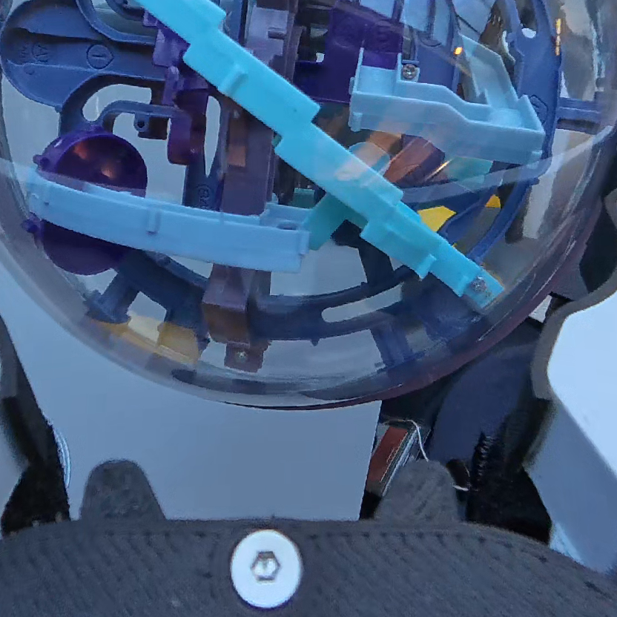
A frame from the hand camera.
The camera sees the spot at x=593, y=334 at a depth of 8 cm.
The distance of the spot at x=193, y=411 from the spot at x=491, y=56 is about 49 cm.
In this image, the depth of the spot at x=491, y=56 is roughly 10 cm.
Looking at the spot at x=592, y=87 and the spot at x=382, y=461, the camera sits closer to the spot at x=592, y=87.
